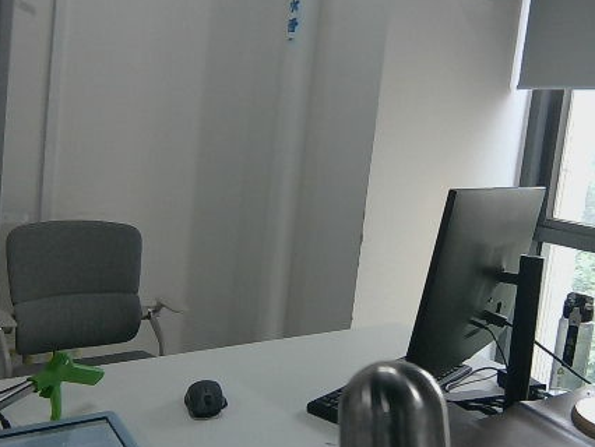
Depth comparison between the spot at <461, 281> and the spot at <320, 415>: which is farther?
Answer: spot at <320, 415>
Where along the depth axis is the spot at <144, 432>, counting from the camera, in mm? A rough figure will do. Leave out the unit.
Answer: 1101
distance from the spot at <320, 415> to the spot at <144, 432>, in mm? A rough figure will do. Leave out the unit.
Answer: 314
